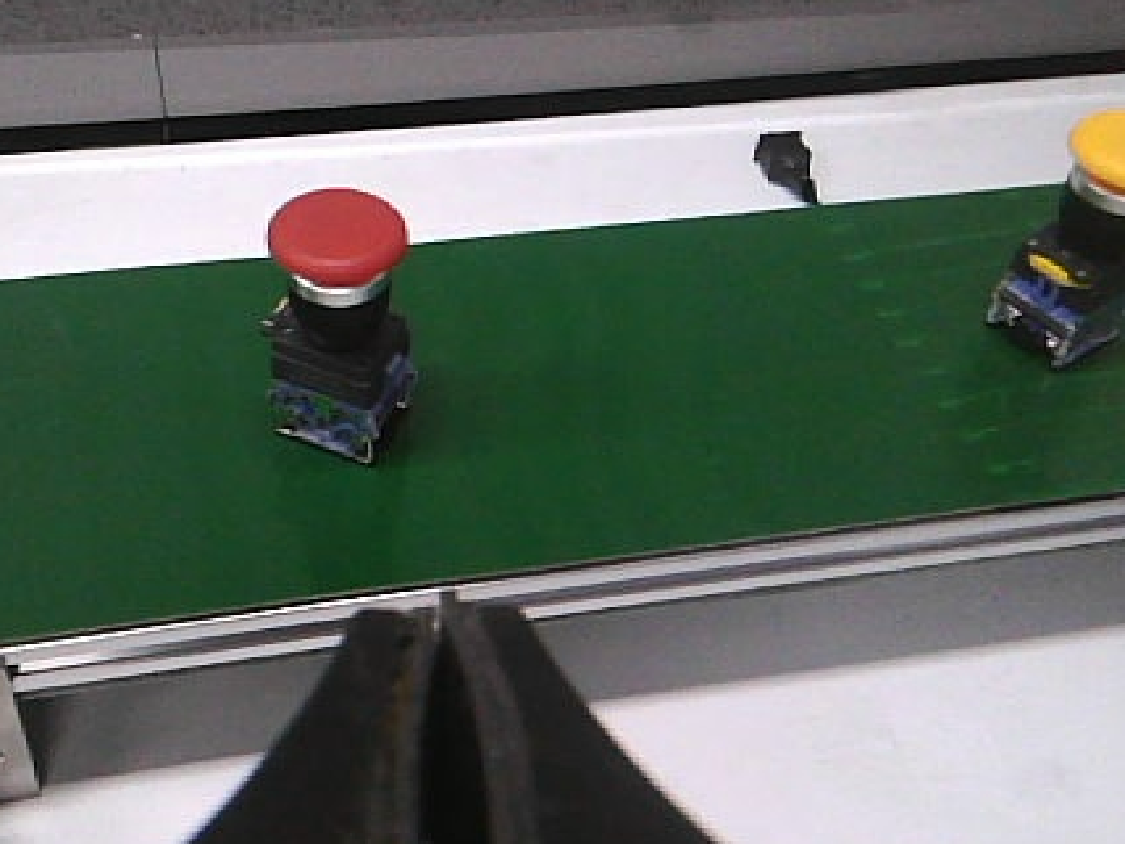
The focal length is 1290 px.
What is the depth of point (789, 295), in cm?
44.1
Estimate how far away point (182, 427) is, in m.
0.390
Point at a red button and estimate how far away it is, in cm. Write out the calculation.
Pixel: (337, 237)
Opposite edges: (269, 237), (406, 237)
Span in the image = 406 − 269 = 137 px
Physical span ≈ 3.5 cm
Depth = focal length × physical span ÷ span in the image = 1290 × 3.5 ÷ 137 = 33.0 cm
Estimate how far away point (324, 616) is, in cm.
34.8
